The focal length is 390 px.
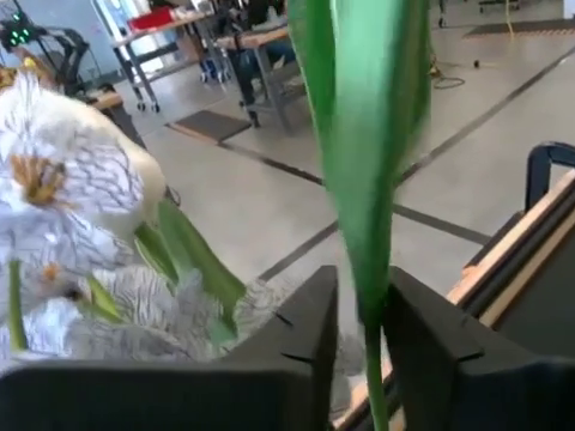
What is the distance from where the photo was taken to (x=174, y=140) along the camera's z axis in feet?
14.621

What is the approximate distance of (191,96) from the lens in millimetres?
5340

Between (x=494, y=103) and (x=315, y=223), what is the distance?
178.2cm

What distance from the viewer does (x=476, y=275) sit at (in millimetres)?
406

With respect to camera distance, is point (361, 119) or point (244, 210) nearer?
point (361, 119)

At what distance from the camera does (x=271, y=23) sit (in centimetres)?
375.1

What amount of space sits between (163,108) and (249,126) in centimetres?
173.5

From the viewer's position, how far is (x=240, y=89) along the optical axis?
400.1cm

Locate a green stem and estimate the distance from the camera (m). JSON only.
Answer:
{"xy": [361, 180], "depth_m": 0.083}

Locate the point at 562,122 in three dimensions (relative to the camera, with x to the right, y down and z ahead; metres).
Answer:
(1.771, -0.601, 2.317)

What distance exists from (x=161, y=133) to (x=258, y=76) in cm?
164.1

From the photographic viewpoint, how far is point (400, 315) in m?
0.082

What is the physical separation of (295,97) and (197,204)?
1679 millimetres

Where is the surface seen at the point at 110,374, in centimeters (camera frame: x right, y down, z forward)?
(-1.6, 1.4, 3.6)

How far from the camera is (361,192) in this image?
8.4 centimetres

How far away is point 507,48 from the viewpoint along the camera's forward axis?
3.710 meters

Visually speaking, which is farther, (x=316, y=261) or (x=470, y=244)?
(x=316, y=261)

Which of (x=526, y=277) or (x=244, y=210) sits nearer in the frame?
(x=526, y=277)
